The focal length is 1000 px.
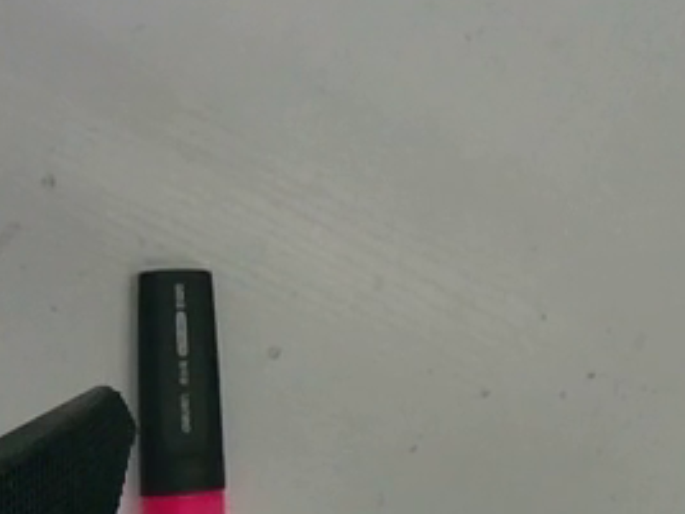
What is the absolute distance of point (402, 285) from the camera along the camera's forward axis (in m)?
0.374

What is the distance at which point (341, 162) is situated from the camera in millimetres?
368

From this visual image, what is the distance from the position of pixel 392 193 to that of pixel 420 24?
6.6cm

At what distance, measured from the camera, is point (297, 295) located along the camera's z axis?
1.178 feet

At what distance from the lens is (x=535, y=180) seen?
1.302ft

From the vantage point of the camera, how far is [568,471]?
1.294 ft

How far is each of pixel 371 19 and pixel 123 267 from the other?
12.9cm

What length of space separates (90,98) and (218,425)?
11.5cm

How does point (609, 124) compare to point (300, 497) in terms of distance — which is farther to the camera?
point (609, 124)

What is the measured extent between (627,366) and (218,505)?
180mm

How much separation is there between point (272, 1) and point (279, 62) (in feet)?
0.071

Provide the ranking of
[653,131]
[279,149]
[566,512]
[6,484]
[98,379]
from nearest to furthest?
[6,484], [98,379], [279,149], [566,512], [653,131]

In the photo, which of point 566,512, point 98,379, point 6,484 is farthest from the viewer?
point 566,512

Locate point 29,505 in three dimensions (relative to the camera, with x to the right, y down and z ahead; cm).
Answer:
(-3.7, 3.0, 12.3)

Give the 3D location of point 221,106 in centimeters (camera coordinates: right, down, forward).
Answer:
(-4.1, -5.2, 35.4)

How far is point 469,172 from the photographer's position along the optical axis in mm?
386

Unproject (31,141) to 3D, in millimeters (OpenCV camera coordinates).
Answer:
(-97, -36, 332)

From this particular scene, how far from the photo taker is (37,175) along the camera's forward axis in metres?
0.332

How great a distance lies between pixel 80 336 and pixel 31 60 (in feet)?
0.292

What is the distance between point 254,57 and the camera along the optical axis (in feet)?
1.179

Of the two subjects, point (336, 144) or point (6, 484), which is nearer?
point (6, 484)

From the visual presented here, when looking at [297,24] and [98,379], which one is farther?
[297,24]

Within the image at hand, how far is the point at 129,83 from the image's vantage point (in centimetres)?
34.3
